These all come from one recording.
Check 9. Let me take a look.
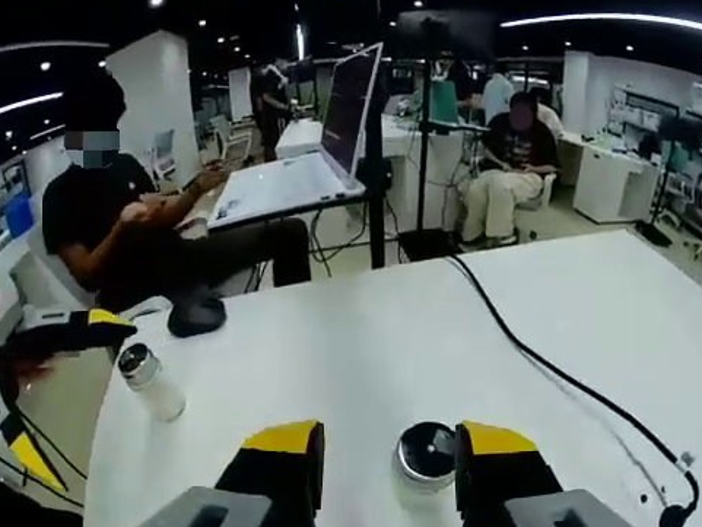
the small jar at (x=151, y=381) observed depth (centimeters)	24.8
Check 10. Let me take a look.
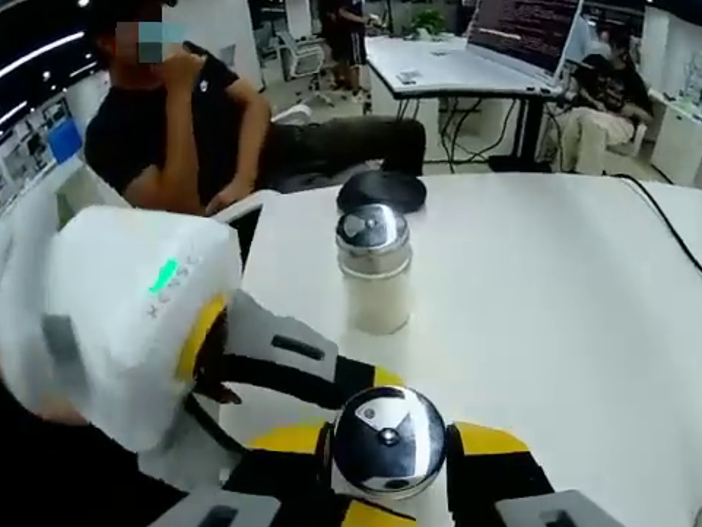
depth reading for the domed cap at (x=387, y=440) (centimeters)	9.7
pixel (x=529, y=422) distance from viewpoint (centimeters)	15.9
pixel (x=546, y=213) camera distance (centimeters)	30.7
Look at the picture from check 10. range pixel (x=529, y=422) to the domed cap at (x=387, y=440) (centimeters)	12.8
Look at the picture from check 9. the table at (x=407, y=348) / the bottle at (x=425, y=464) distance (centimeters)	20.4
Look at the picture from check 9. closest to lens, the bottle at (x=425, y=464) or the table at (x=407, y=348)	bottle
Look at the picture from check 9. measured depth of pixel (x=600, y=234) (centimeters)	59.2
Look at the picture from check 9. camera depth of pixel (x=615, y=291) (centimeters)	39.9
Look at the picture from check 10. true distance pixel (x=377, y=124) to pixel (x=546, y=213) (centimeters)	69.2
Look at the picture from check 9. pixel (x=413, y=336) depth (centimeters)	37.1
